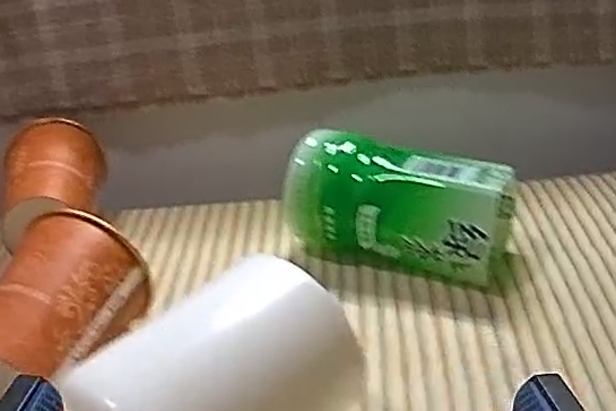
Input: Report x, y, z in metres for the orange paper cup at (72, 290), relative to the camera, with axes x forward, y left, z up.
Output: 0.288, 0.093, -0.040
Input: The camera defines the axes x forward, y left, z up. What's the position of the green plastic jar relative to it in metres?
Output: 0.353, -0.043, -0.003
